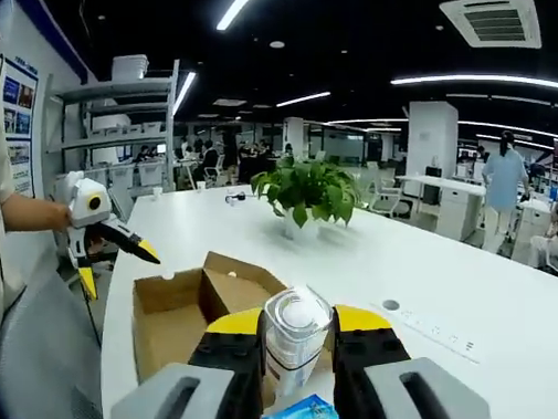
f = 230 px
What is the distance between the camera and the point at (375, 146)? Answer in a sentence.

The point at (375, 146) sits about 5.49 m away.

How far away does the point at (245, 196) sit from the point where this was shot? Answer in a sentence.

It's 1.48 m away.

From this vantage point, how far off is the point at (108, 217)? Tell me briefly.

0.32 m, roughly.

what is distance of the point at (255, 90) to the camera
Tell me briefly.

Approximately 5.13 m.

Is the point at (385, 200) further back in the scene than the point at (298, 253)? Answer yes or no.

yes

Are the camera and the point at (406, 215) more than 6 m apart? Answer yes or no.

no

